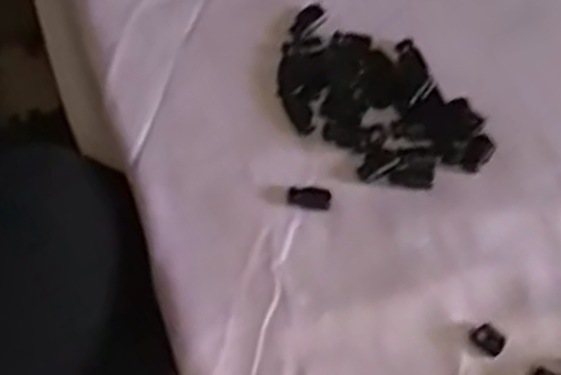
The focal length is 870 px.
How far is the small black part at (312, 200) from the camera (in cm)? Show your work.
Edge pixels: (286, 195), (332, 201)
Real size ≈ 2.3 cm
Size in the image = √((332 − 286)² + (201 − 195)²) = 46 px
Distance from the camera = focal length × real size ÷ size in the image = 870 × 2.3 ÷ 46 = 43.5 cm
